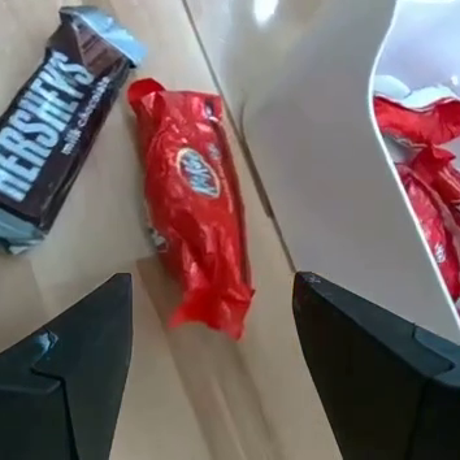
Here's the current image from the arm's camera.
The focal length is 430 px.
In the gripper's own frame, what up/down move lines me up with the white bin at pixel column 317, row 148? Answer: 1.2 in up.
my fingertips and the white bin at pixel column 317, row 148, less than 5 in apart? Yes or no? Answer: Yes.
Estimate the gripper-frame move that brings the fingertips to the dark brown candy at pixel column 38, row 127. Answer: 2.1 in to the left; 1.5 in up; 1.1 in forward.
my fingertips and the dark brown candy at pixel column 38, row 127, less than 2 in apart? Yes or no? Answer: No.
